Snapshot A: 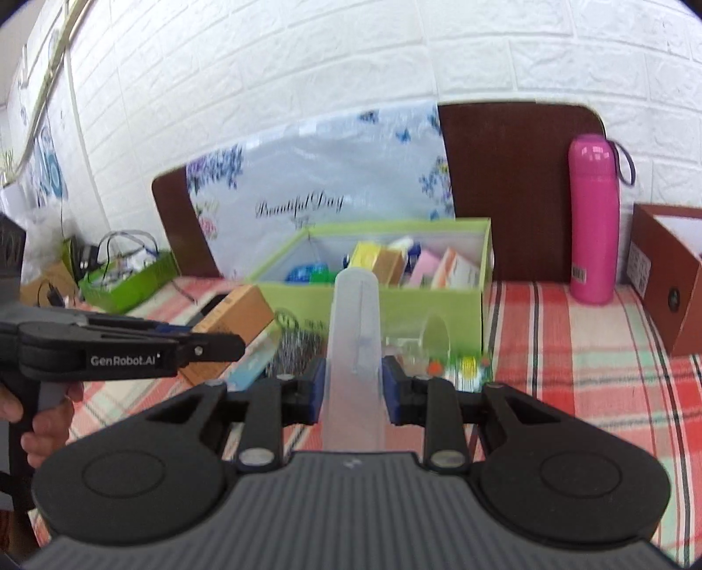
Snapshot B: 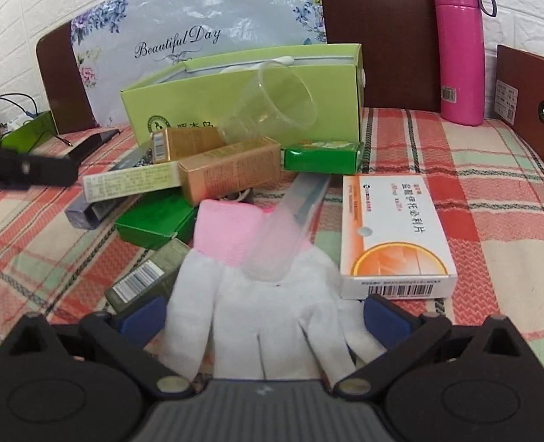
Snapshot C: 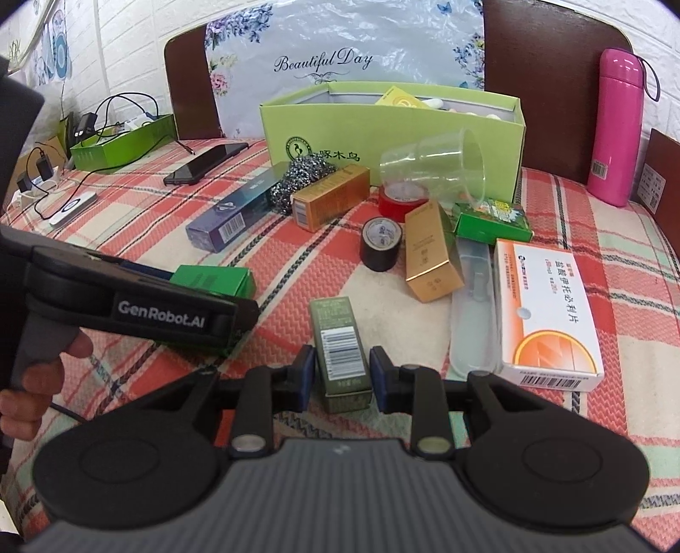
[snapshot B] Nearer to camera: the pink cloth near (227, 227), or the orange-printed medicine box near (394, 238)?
The orange-printed medicine box.
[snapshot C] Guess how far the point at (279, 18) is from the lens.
36.6 cm.
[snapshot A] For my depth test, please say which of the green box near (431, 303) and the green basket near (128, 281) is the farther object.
The green basket.
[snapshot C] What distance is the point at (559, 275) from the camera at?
17.9 cm.
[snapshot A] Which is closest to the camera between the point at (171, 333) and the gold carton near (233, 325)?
The point at (171, 333).
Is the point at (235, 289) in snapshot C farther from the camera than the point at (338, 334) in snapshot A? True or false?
True.
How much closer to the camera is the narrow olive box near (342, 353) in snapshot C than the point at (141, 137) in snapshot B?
22.5 cm.
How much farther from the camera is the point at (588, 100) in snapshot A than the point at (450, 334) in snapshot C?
9.5 cm.
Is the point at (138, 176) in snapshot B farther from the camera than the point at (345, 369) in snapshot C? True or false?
True.
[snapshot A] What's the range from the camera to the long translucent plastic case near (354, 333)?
14.5 cm.
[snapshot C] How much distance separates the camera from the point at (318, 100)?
39.9 cm.
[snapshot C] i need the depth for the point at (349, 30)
34.7 cm.
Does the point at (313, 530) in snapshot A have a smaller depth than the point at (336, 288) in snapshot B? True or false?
True.
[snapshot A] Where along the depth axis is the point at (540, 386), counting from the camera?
25.9 cm.
